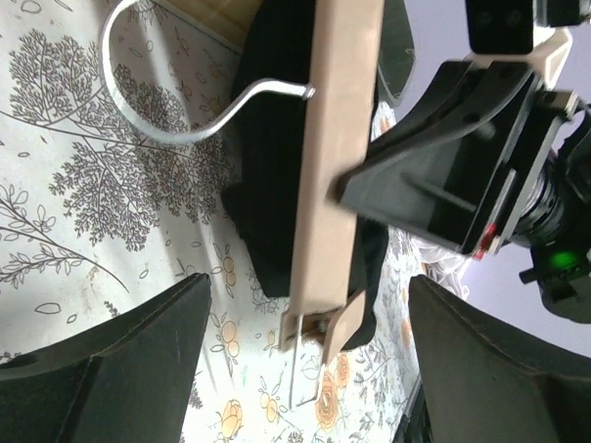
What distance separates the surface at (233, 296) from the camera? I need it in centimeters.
23.7
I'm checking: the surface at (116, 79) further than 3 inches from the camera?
yes
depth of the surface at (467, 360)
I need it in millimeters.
90
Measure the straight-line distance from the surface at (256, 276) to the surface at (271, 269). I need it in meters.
0.021
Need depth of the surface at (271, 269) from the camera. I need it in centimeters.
24.3
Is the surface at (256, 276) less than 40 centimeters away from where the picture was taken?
yes
